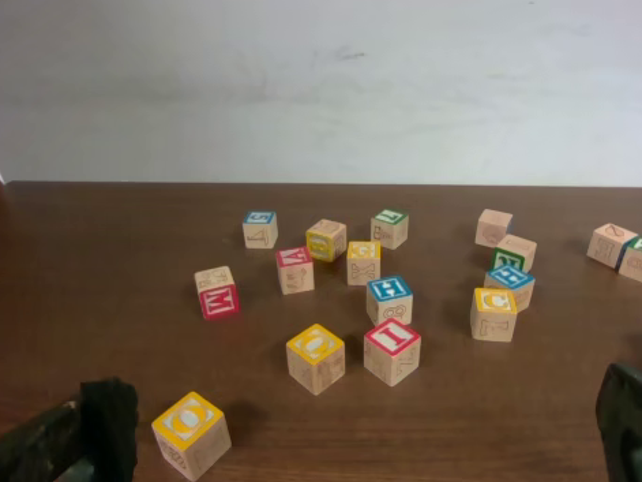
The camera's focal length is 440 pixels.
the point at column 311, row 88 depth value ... 579 millimetres
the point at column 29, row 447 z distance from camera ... 68 millimetres
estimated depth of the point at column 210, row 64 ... 581 millimetres
